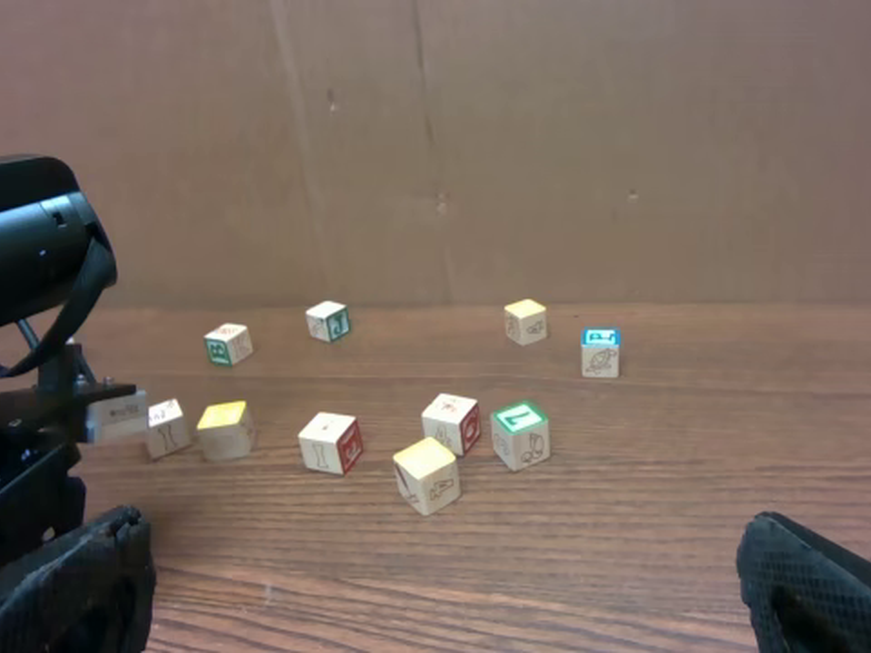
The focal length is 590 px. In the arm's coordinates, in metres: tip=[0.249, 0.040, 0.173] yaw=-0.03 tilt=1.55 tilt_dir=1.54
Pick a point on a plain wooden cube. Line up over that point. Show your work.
Plain wooden cube: at (425, 461)
Going straight down, the gripper lands: below the picture
Gap right in the picture ≈ -0.037 m
Gap up in the picture ≈ 0.219 m
Picture right, in the arm's axes = (cos(yaw), sin(yaw)) = (cos(-0.03), sin(-0.03)) = (1.000, -0.030)
Picture up, in the arm's axes = (-sin(yaw), cos(yaw)) = (0.030, 1.000)
Move = gap right × picture right + gap up × picture up = -0.037 × (1.000, -0.030) + 0.219 × (0.030, 1.000) = (-0.030, 0.220) m
Target = tip + move = (0.249, 0.040) + (-0.030, 0.220) = (0.219, 0.260) m
Distance to move = √((-0.030)² + 0.220²) = 0.222 m
Lined up before the move (within 0.02 m)? 0.222 ≥ 0.02, so no
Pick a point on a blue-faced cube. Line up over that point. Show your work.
Blue-faced cube: at (599, 338)
Going straight down, the gripper lands: below the picture
Gap right in the picture ≈ 0.098 m
Gap up in the picture ≈ 0.357 m
Picture right, in the arm's axes = (cos(yaw), sin(yaw)) = (cos(-0.03), sin(-0.03)) = (1.000, -0.030)
Picture up, in the arm's axes = (-sin(yaw), cos(yaw)) = (0.030, 1.000)
Move = gap right × picture right + gap up × picture up = 0.098 × (1.000, -0.030) + 0.357 × (0.030, 1.000) = (0.109, 0.354) m
Target = tip + move = (0.249, 0.040) + (0.109, 0.354) = (0.358, 0.394) m
Distance to move = √(0.109² + 0.354²) = 0.370 m
Lined up before the move (within 0.02 m)? 0.370 ≥ 0.02, so no
